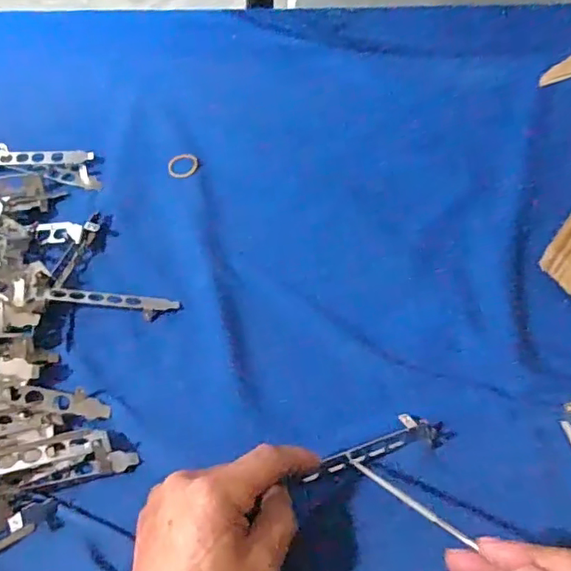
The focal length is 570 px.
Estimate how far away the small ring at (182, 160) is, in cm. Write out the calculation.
Endpoints: (167, 166), (199, 165)
True span ≈ 3.2 cm
Apparent span = √((199 − 167)² + (166 − 165)²) = 32 px
Depth = focal length × true span ÷ apparent span = 570 × 3.2 ÷ 32 = 57.0 cm
